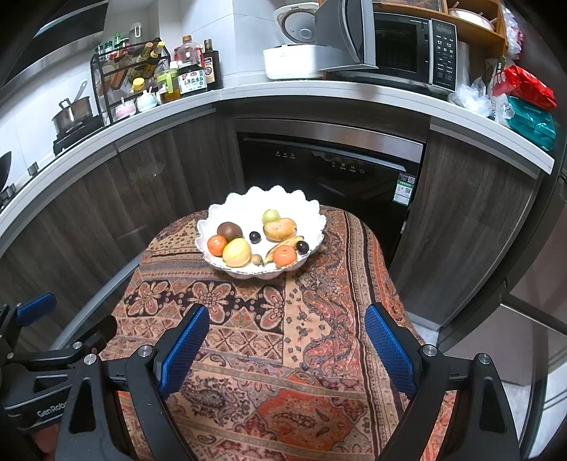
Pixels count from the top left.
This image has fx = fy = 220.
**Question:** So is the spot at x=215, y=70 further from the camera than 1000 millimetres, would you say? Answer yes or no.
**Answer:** no

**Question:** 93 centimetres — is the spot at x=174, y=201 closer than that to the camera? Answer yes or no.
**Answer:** yes

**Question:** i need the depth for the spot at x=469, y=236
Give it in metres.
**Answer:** Around 0.438 metres.

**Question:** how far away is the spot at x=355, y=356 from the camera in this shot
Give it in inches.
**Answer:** About 11.8 inches.

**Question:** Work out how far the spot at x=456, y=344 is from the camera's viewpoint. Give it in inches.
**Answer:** Close to 20.5 inches.

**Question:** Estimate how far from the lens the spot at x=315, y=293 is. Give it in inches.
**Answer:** Looks like 15.7 inches.

